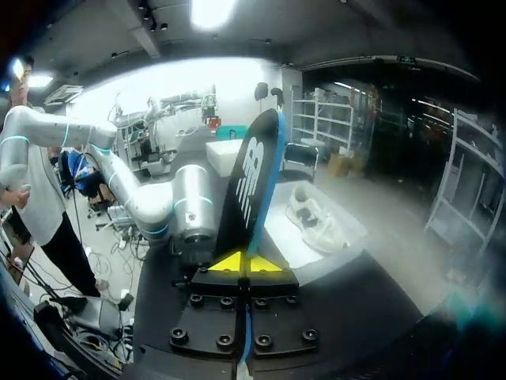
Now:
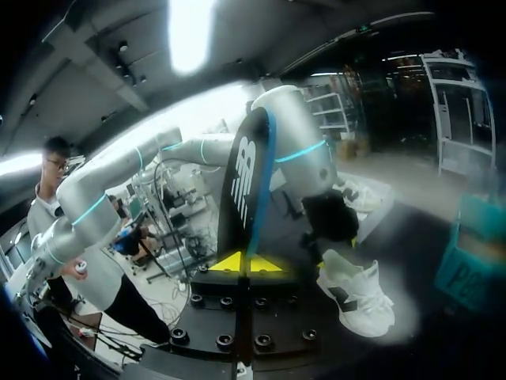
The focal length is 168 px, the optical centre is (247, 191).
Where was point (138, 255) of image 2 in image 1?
[95, 199]
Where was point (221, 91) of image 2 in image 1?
[238, 63]
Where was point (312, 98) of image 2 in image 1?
[326, 102]
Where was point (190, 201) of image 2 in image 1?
[166, 160]
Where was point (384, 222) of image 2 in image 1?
[335, 276]
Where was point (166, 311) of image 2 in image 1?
[99, 263]
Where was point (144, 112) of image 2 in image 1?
[154, 58]
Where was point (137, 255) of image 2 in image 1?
[95, 199]
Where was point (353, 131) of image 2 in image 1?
[353, 150]
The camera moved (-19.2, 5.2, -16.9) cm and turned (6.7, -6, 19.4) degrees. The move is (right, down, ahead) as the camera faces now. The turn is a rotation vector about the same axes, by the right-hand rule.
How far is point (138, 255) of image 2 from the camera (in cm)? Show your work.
Same point in image 1: (95, 199)
Lens distortion: too large to triangulate
Depth by eye ~ 204.1 cm
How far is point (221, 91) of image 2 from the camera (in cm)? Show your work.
Same point in image 1: (238, 63)
Lens distortion: too large to triangulate
Depth by eye ~ 422.2 cm
